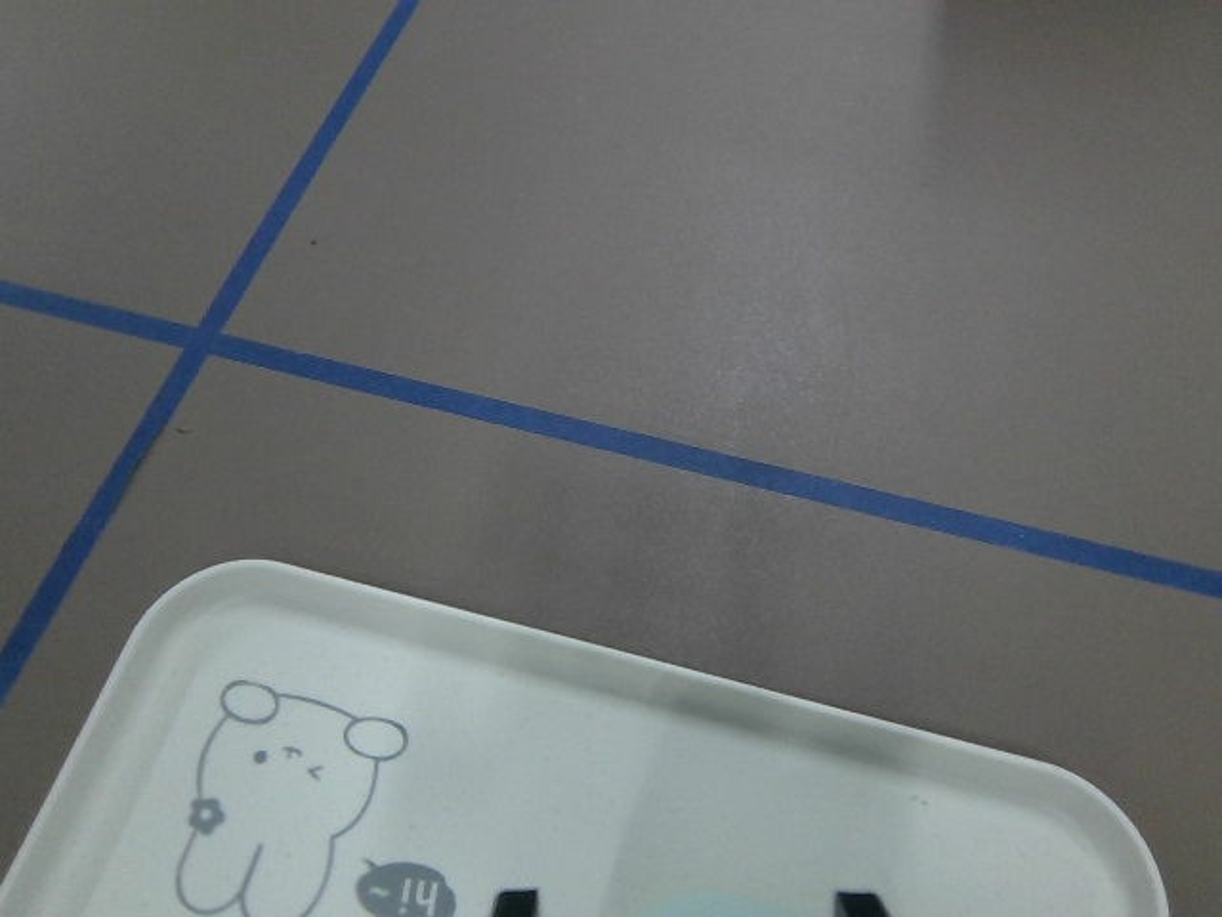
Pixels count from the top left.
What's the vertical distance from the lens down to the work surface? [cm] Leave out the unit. 28.1
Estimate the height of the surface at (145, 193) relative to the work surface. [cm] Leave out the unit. 0.0
